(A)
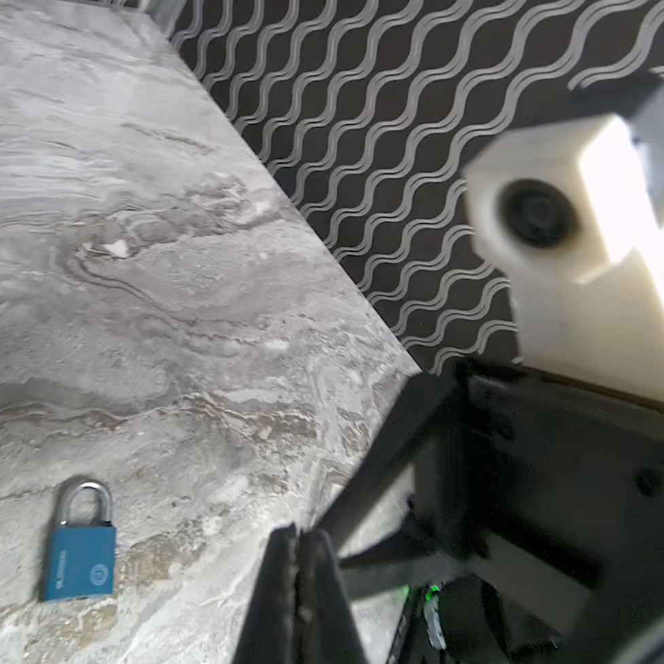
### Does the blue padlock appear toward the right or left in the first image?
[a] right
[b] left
b

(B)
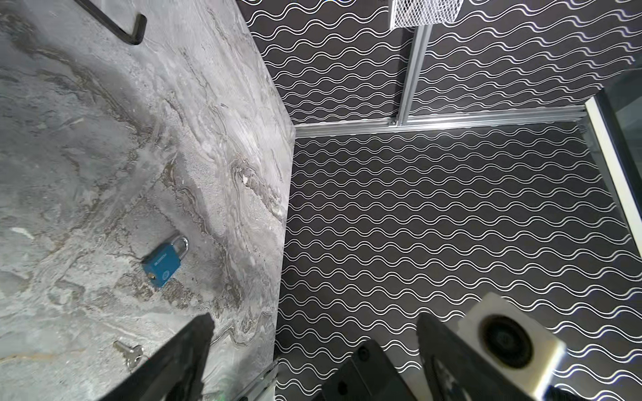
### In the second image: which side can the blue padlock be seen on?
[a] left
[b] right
a

